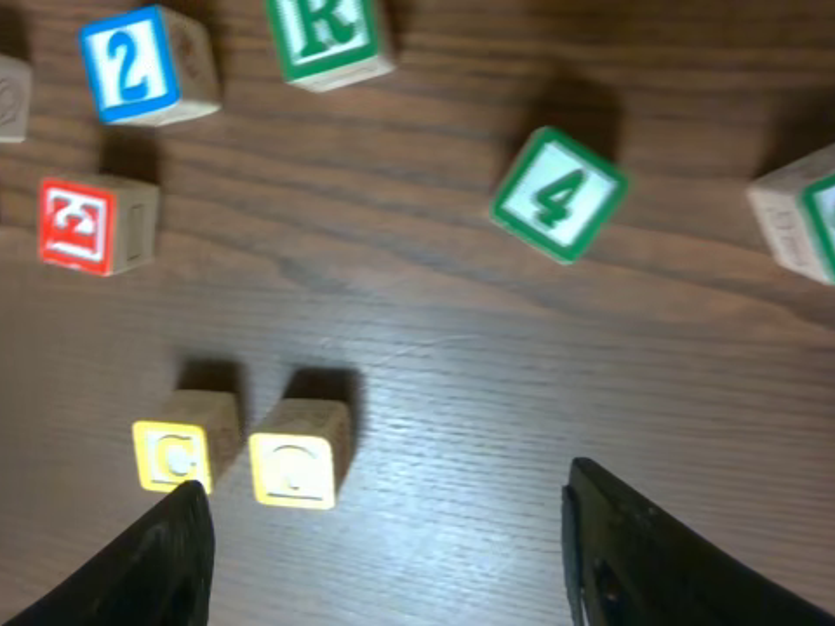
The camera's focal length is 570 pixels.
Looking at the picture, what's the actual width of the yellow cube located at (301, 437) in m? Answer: 0.038
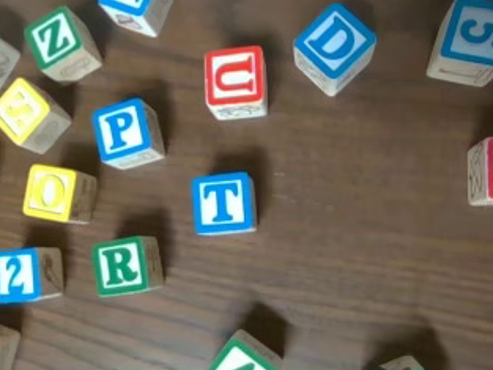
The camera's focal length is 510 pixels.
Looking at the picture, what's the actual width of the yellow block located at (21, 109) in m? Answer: 0.031
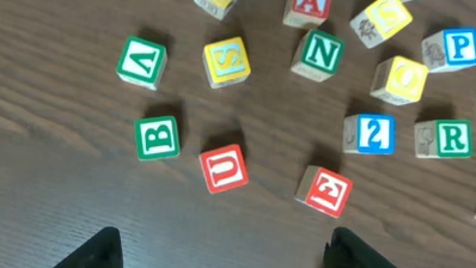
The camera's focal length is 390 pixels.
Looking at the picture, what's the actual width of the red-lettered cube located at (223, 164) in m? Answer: 0.032
